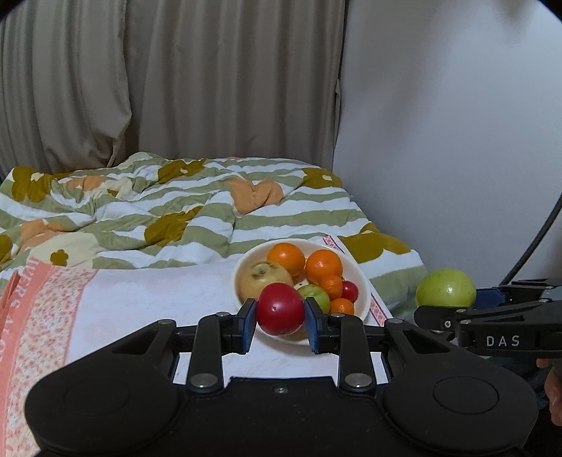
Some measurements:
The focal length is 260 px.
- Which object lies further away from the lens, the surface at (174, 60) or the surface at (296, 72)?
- the surface at (296, 72)
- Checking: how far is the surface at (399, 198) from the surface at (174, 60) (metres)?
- 1.247 m
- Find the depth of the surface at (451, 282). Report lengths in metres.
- 0.176 m
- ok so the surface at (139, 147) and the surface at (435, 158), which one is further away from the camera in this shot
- the surface at (139, 147)
